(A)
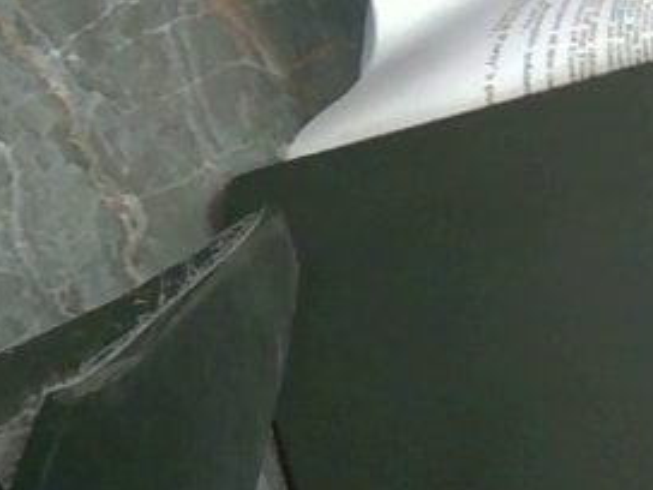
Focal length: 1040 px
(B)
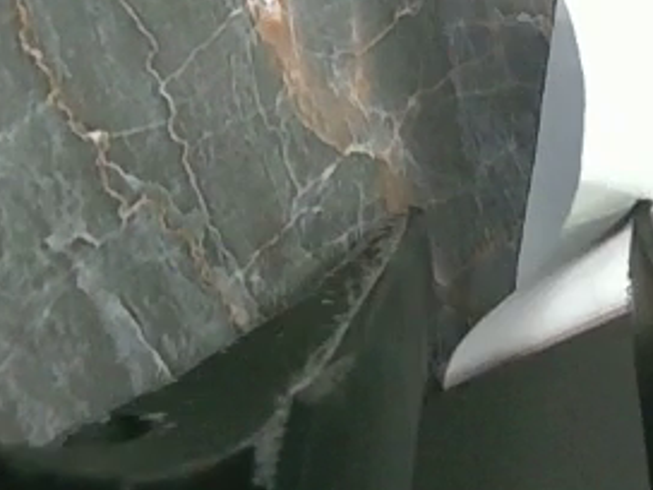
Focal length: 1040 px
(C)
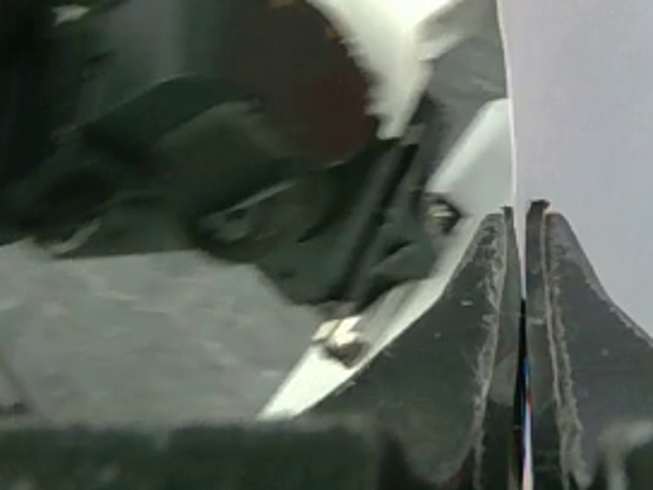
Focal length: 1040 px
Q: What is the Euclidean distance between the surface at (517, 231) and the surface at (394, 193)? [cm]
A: Approximately 27.9 cm
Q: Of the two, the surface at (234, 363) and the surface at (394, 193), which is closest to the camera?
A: The surface at (394, 193)
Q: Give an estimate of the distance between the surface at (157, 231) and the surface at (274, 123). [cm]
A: Approximately 7.7 cm
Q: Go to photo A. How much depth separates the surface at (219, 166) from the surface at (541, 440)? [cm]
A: Approximately 3.7 cm
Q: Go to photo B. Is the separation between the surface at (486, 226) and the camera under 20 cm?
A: Yep
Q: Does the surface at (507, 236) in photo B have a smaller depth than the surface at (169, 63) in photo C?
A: Yep
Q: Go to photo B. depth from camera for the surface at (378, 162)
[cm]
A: Approximately 15.3 cm
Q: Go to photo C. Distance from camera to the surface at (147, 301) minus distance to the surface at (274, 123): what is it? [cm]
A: Approximately 31.3 cm
